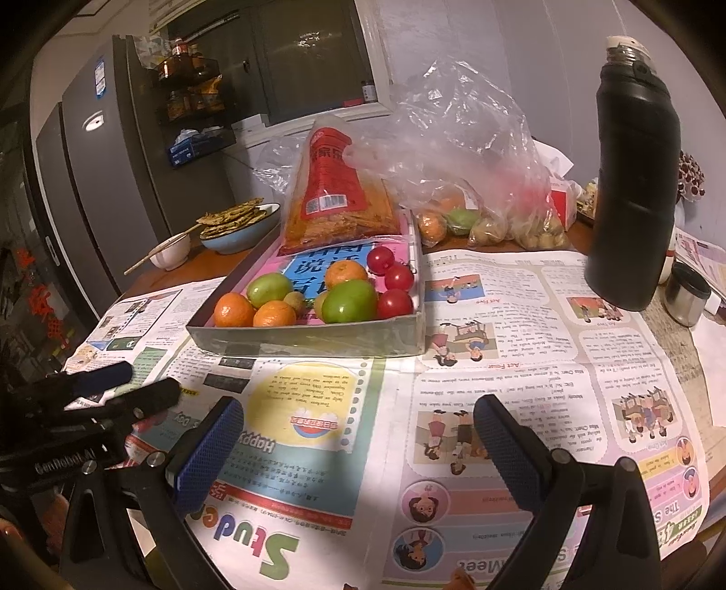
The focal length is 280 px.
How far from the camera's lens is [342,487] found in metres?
0.143

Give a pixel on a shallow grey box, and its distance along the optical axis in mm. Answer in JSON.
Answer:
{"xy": [309, 338], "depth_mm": 215}

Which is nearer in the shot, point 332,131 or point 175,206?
point 332,131

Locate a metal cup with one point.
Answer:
(688, 293)

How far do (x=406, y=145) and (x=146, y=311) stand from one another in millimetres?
497

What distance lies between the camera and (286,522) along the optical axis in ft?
0.414

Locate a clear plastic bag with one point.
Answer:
[477,173]

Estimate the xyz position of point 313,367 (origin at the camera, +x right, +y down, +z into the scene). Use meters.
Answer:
(-0.039, 0.042, 0.226)

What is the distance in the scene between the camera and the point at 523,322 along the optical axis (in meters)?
0.218

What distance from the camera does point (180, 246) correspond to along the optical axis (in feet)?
1.667

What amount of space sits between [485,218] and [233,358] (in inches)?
13.98

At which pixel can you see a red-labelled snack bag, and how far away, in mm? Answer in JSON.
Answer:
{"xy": [336, 195], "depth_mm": 362}

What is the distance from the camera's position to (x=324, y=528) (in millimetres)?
122

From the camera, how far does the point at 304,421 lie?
7.30 inches

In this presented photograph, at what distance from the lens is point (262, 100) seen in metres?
1.081

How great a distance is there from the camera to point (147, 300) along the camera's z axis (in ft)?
1.397

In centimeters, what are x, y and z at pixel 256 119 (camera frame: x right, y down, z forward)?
(-53.8, -102.2, 109.5)

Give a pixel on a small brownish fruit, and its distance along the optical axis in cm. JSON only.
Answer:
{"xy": [294, 301], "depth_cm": 25.8}

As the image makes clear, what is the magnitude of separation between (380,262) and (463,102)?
0.251 metres

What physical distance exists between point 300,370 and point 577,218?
54.5 cm

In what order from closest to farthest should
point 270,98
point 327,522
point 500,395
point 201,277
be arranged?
point 327,522, point 500,395, point 201,277, point 270,98

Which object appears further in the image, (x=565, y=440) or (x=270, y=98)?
(x=270, y=98)

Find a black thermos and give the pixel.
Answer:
(635, 182)
